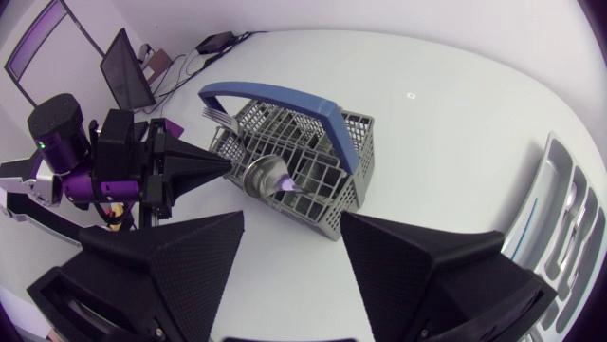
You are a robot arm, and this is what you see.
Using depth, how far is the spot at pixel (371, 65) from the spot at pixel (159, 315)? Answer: 578 mm.
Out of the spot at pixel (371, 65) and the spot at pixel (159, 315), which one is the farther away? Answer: The spot at pixel (371, 65).
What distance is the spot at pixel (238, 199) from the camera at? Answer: 414 mm.
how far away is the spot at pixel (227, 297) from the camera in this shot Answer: 309 mm.
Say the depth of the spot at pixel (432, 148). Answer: 321 mm.
